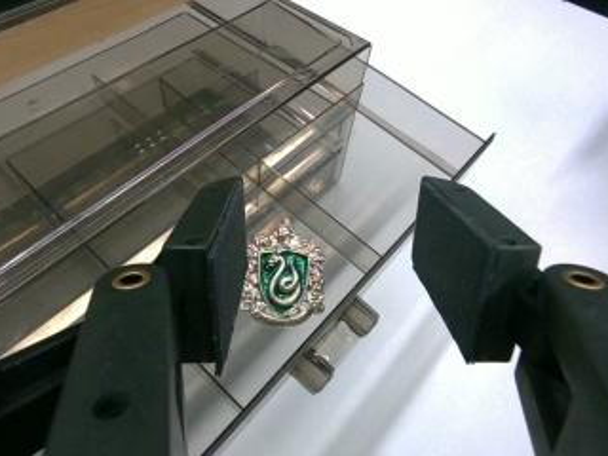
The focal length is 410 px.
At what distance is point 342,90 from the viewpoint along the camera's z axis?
20.1cm

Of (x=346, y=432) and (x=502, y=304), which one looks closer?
(x=502, y=304)

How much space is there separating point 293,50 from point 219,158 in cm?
9.4

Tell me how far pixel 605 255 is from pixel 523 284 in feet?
0.812

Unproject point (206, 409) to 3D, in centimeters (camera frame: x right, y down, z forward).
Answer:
(-4.8, 8.9, 20.1)

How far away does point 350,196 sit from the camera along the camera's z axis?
28.1 centimetres

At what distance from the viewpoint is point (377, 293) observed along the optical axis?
24.2 centimetres

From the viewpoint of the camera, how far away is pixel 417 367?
0.722ft

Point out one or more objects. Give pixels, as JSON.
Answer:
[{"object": "snake", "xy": [284, 276]}]

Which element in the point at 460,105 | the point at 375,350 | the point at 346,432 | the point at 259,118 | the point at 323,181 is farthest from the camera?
the point at 460,105

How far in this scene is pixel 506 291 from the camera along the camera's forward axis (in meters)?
0.079

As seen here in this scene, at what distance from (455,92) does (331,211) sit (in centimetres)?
17.4

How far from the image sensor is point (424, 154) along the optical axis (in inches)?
7.93

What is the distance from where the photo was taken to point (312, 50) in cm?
20.8

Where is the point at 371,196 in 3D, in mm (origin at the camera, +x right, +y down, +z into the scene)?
(46, -21, 282)

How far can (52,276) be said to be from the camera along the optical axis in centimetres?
13.3

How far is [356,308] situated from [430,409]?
0.344ft

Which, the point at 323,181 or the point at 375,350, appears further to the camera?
the point at 323,181
